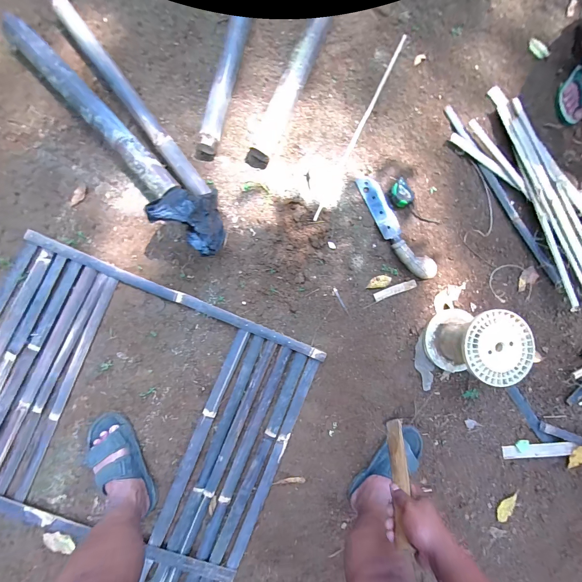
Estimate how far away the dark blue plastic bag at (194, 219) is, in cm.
78.0
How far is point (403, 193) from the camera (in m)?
0.930
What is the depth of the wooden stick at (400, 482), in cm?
57.8
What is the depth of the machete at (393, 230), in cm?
93.1
